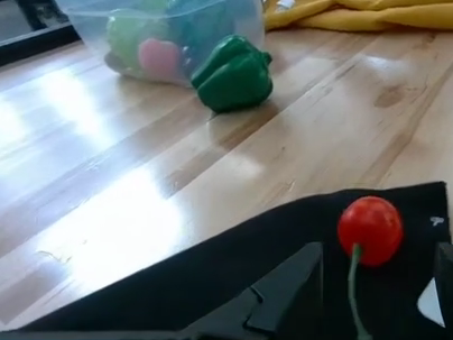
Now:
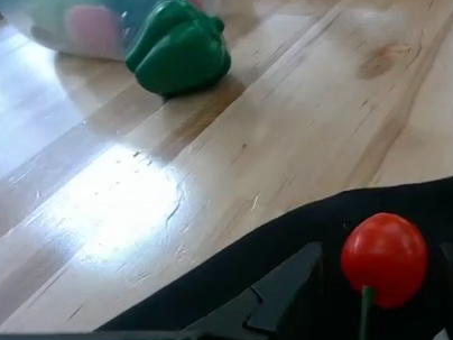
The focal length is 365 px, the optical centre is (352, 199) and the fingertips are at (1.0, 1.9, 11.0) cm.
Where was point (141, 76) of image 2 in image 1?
[202, 93]
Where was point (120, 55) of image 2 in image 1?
[180, 79]
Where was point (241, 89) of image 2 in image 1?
[279, 109]
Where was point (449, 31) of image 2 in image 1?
[449, 77]
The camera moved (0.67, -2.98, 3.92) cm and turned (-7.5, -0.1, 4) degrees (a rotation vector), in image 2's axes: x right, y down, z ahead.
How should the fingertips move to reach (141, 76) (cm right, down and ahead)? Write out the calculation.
Match in image 1: (202, 93)
Lens distortion: small
With the camera's turn undone = (202, 93) rotated by (7.5, 0.1, -4) degrees = (187, 50)
Parallax in x = 187 - 141 = 46 px
Pixels from centre = 187 - 352 = -165 px
Depth = (focal length * move right - pixels from centre * move ahead) / parallax = (365 * 0.67 - (-165) * 3.92) / 46 = (244.55 - (-646.8)) / 46 = 891.35 / 46 = 19.4 cm
Right of the camera = (x - centre x) * depth / focal length = (141 - 352) * 19.4 / 365 = -11.2 cm
Down from the camera = (y - centre y) * depth / focal length = (76 - 199) * 19.4 / 365 = -6.5 cm
Offset = (right, down, depth) - fingertips = (-11.2, -6.5, 19.4) - (1.0, 1.9, 11.0) = (-12.2, -8.4, 8.4) cm
Would closing now pinch that exact spot? no
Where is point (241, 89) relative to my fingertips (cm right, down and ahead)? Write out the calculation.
Match in image 1: (279, 109)
Lens distortion: small
With the camera's turn undone = (279, 109) rotated by (7.5, 0.1, -4) degrees = (269, 62)
Parallax in x = 269 - 241 = 28 px
Pixels from centre = 269 - 352 = -83 px
Depth = (focal length * move right - pixels from centre * move ahead) / parallax = (365 * 0.67 - (-83) * 3.92) / 28 = (244.55 - (-325.36)) / 28 = 569.91 / 28 = 20.4 cm
Right of the camera = (x - centre x) * depth / focal length = (241 - 352) * 20.4 / 365 = -6.2 cm
Down from the camera = (y - centre y) * depth / focal length = (89 - 199) * 20.4 / 365 = -6.1 cm
Offset = (right, down, depth) - fingertips = (-6.2, -6.1, 20.4) - (1.0, 1.9, 11.0) = (-7.2, -8.0, 9.4) cm
Would closing now pinch that exact spot? no
